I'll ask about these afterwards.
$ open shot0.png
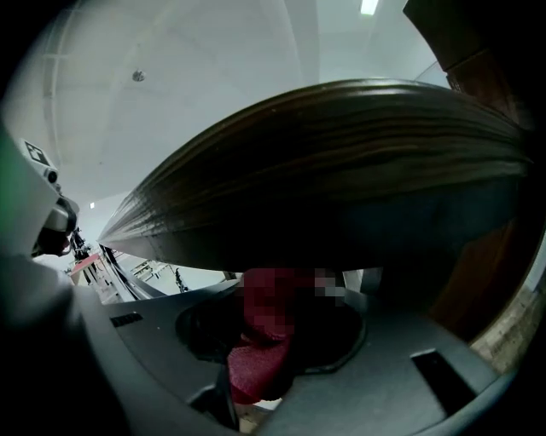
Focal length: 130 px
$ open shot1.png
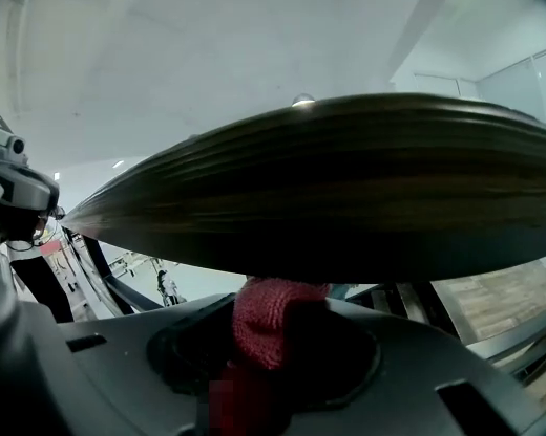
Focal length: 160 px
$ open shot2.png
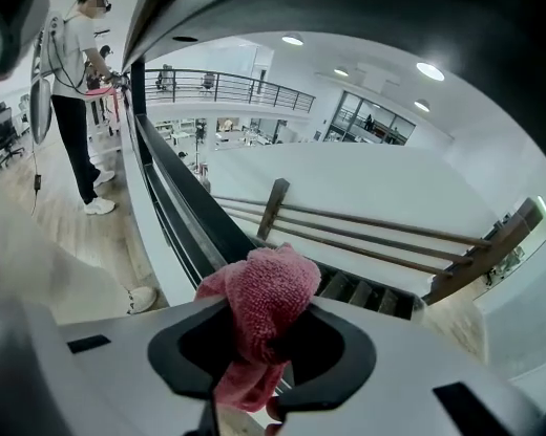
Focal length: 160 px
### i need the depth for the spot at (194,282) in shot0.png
About 311 centimeters from the camera.

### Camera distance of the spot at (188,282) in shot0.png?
About 324 centimeters.

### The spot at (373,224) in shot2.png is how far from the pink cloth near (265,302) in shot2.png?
Close to 163 centimeters.

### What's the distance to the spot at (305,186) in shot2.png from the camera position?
Looks like 188 centimeters.

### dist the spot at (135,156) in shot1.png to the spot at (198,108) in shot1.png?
Roughly 245 centimeters.

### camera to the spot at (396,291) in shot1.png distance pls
About 131 centimeters from the camera.

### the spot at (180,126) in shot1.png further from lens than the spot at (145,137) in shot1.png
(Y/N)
Y.

